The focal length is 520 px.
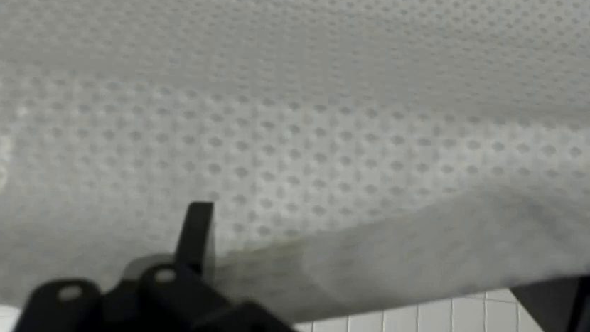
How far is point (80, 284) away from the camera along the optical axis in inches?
4.11

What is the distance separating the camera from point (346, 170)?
195 mm

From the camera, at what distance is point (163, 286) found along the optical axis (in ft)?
0.352

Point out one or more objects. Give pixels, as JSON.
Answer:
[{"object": "curtain", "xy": [303, 68]}]

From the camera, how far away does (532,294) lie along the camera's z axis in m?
0.145

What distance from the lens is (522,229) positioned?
6.04 inches
